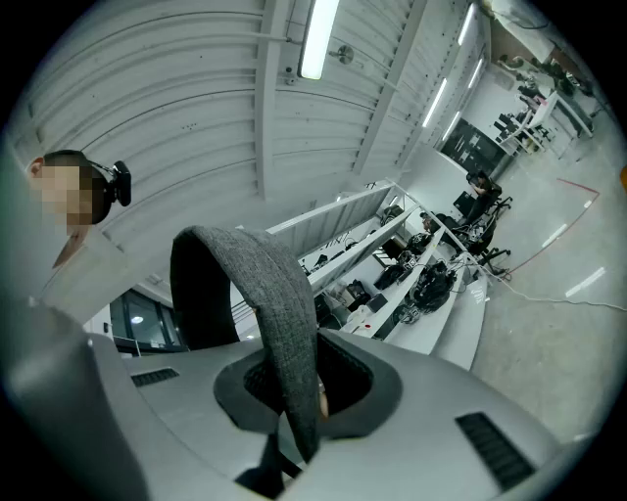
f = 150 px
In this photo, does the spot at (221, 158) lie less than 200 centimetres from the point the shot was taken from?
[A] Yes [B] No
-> [A] Yes
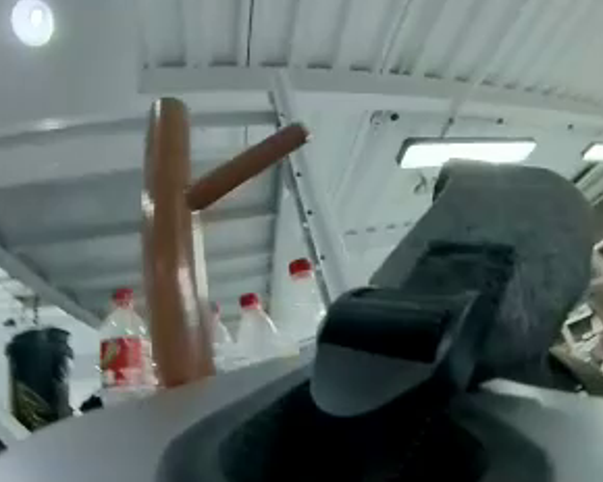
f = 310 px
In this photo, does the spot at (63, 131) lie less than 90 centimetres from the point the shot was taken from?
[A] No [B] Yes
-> [B] Yes
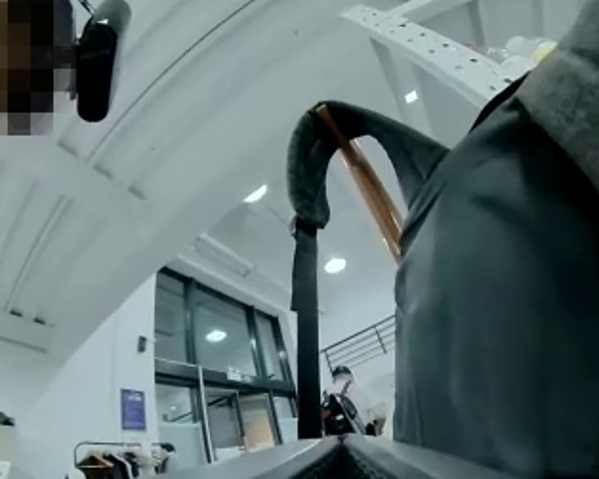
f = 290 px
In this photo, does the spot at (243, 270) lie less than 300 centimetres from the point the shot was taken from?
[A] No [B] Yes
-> [A] No
